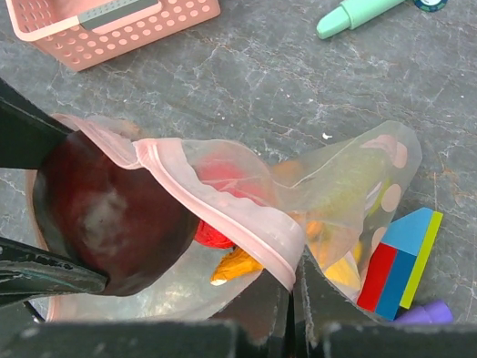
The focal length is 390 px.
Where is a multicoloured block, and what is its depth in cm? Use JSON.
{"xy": [401, 254], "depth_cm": 36.8}
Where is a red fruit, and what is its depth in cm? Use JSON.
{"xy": [115, 223], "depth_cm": 17.0}
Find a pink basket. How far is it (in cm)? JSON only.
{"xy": [85, 23], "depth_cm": 38.7}
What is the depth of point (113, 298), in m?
0.41
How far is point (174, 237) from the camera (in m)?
0.19
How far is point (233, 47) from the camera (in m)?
0.46
